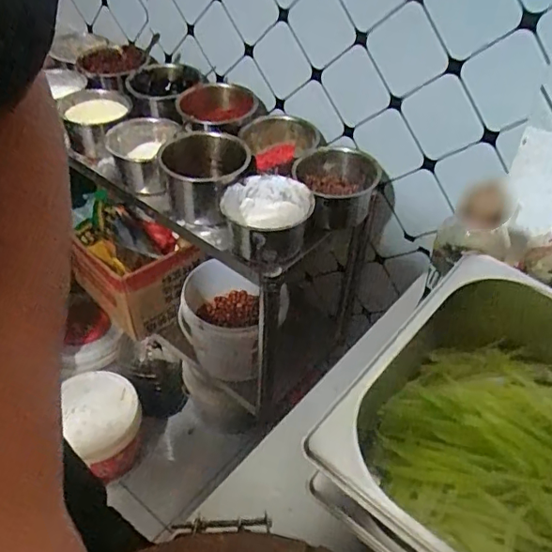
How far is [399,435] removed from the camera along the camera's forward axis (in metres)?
0.442

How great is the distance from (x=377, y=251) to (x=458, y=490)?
24.41 inches

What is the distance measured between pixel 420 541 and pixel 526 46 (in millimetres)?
617

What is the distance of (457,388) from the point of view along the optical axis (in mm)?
462

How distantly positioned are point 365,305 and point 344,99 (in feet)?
1.449

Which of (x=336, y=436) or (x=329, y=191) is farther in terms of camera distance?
(x=329, y=191)

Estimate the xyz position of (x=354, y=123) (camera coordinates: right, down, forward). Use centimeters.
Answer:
(12.9, -25.2, 90.4)

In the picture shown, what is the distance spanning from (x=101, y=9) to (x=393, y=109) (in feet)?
2.430

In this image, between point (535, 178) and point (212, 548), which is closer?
point (212, 548)

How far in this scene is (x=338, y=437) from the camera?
0.375m

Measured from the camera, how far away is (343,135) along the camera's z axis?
92.3cm

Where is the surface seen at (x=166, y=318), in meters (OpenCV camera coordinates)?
(-0.232, 0.090, 1.132)

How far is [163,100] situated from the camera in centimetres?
98.4

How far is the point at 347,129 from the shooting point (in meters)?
0.912

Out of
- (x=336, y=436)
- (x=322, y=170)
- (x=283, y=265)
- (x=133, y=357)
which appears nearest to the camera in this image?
(x=336, y=436)

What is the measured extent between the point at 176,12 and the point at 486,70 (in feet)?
2.010

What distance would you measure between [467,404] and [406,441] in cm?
5.6

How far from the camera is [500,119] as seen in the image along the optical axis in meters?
0.943

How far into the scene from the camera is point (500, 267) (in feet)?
1.620

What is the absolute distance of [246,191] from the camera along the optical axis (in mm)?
843

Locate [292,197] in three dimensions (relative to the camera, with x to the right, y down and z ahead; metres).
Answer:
(0.025, -0.120, 0.831)

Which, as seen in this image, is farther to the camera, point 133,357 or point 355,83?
point 133,357

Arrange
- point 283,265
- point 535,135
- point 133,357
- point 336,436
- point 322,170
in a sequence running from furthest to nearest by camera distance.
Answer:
point 133,357 → point 322,170 → point 283,265 → point 535,135 → point 336,436
